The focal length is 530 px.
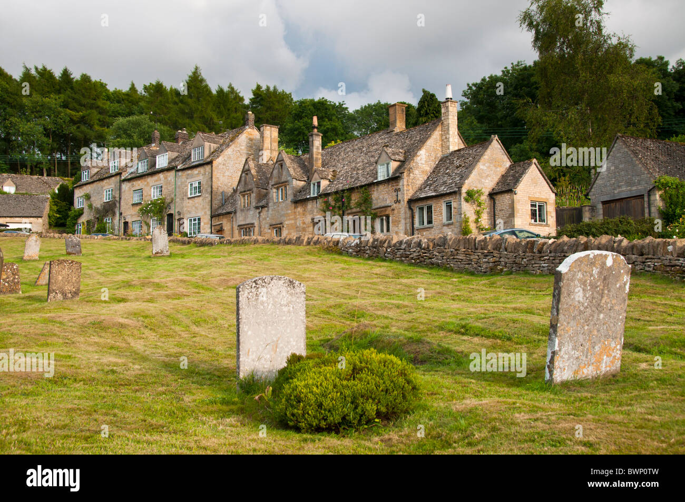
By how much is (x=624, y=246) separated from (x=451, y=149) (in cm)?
2166

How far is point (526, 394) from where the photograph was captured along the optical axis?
8.44m

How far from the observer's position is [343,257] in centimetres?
2834

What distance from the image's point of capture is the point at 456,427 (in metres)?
6.94

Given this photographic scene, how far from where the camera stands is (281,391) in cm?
814

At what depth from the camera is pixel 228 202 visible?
169 feet

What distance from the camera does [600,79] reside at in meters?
40.2

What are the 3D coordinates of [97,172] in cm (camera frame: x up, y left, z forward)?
(1020, 3187, 6831)

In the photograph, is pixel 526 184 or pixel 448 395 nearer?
pixel 448 395

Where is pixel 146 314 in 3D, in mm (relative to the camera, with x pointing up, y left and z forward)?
(-1864, 5771, 15500)

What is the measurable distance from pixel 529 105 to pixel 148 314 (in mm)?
47912

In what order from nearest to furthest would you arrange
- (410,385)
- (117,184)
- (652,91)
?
(410,385), (652,91), (117,184)

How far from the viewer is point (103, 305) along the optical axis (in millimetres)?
17062

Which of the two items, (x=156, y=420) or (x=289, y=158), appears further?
(x=289, y=158)

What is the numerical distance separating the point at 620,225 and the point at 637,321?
1733 centimetres

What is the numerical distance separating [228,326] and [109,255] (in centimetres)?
2136

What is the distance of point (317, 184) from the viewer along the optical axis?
141 ft

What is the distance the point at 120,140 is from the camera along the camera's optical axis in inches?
3022

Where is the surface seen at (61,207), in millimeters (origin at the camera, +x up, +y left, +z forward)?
(5812, 37361, 69875)

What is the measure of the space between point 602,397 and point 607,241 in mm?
12085

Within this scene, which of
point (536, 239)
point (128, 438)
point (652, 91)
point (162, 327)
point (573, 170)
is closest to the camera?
point (128, 438)

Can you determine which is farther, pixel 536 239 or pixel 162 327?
pixel 536 239
